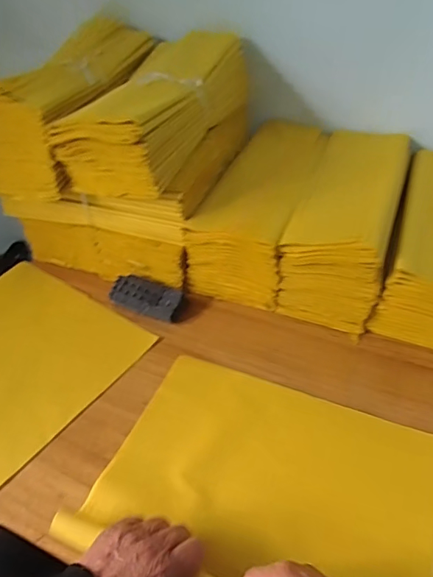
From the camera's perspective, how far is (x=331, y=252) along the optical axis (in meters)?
0.544

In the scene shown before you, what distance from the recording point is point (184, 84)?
1.997 ft

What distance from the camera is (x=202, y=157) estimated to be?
0.628 m

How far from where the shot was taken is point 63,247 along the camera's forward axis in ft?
2.376

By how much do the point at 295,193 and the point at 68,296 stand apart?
36.5 cm

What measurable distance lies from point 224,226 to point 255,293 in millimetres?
105

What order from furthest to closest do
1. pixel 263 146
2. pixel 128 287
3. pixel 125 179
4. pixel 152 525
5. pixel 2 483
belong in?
pixel 263 146 → pixel 128 287 → pixel 125 179 → pixel 2 483 → pixel 152 525

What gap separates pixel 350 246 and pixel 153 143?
10.24 inches

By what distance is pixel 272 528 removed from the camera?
0.440m

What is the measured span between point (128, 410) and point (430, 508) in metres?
0.330

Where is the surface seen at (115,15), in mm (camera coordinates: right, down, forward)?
(-181, -493, 820)

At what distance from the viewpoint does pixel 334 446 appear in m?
0.494

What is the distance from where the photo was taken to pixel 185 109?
584 millimetres

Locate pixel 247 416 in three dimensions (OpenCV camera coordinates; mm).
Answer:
(36, 147, 523)

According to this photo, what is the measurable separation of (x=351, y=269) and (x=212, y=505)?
0.305m

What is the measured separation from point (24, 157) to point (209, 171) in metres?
0.250

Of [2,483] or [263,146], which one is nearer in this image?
[2,483]

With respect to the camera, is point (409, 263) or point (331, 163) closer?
point (409, 263)

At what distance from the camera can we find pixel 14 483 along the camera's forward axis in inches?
18.85

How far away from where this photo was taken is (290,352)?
0.597 meters

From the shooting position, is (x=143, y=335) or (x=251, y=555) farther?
(x=143, y=335)

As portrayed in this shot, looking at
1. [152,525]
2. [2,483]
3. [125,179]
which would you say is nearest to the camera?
[152,525]

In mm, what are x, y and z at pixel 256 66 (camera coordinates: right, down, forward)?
(64, -352, 721)
